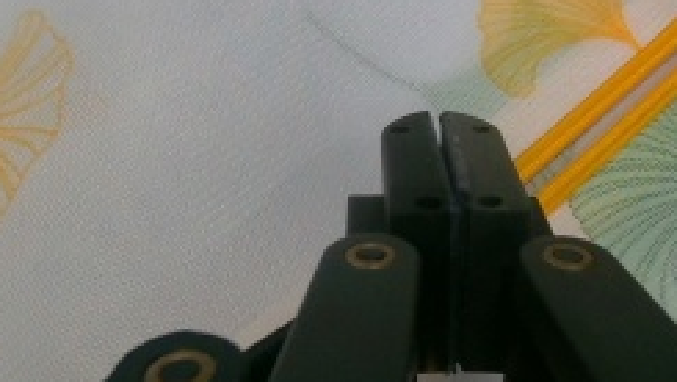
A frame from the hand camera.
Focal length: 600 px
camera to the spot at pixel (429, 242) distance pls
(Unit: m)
I'd say 0.080 m.
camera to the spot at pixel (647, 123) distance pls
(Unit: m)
I'd say 0.115 m.
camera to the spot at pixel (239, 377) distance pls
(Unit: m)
I'd say 0.062 m.
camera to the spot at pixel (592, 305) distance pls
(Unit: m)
I'd say 0.063 m.
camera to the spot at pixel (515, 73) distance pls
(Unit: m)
I'd say 0.120 m.
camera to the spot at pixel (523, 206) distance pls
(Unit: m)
I'd say 0.077 m.
